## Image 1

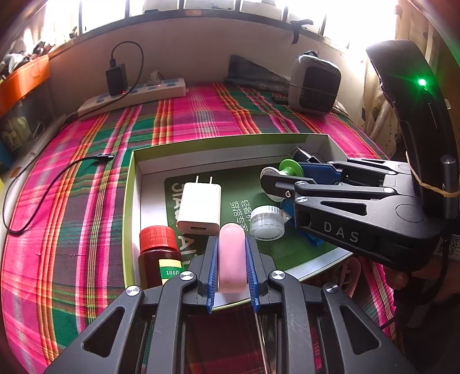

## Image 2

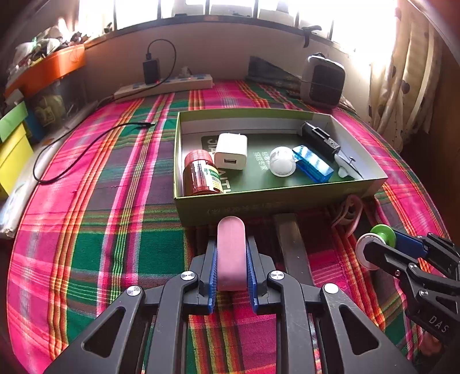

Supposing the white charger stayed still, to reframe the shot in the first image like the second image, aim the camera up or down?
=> down
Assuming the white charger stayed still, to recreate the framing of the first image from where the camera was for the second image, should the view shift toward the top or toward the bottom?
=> toward the top
